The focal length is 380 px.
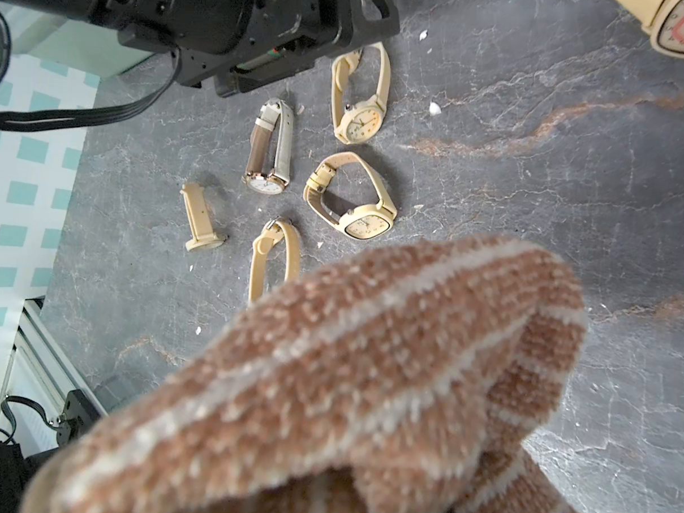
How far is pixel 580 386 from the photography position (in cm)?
19.7

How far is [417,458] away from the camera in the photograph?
60 millimetres

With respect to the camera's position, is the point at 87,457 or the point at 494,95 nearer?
the point at 87,457

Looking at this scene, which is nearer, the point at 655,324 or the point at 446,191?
the point at 655,324

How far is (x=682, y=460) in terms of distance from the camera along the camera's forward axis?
0.170 meters

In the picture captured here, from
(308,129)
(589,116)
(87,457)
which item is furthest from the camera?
(308,129)

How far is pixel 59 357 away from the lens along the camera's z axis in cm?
56.5

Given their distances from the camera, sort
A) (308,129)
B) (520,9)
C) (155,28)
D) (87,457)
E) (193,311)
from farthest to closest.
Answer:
(193,311) > (308,129) > (520,9) > (155,28) > (87,457)

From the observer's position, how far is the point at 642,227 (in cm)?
18.3

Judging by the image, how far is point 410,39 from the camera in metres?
0.271

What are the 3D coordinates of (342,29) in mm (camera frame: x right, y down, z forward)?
(1, -98, 174)

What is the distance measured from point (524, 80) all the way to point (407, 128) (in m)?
0.082

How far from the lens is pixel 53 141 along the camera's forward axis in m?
0.595

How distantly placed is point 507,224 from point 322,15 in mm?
148

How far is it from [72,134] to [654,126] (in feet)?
2.329

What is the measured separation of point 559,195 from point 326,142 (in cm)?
18.2

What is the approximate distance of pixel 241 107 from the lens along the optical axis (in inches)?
14.82

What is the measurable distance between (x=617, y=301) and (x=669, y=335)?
26mm

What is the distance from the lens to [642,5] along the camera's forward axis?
0.566 ft

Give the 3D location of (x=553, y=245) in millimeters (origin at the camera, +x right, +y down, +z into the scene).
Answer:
(124, -6, 208)

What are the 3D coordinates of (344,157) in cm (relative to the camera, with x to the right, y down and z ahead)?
(0.3, -7.0, 28.8)

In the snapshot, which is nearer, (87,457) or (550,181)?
(87,457)

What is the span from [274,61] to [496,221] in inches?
6.00
